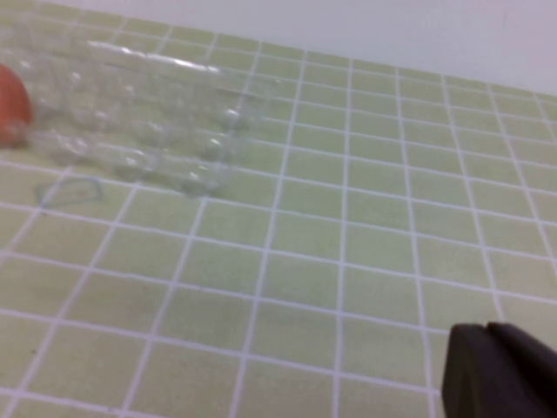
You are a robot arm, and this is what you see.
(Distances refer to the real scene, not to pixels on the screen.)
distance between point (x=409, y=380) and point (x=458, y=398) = 17 centimeters
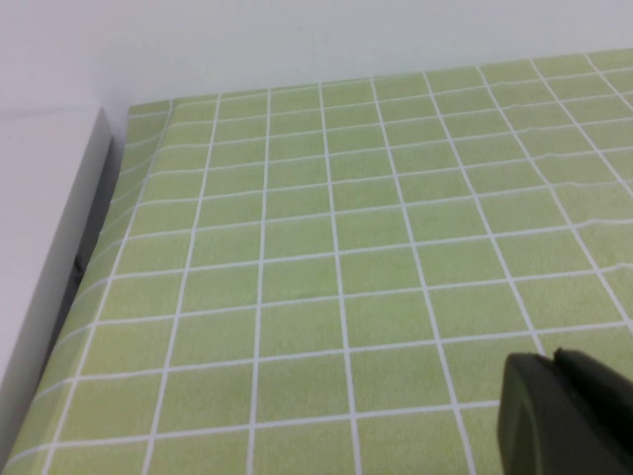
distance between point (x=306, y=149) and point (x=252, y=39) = 14 centimeters
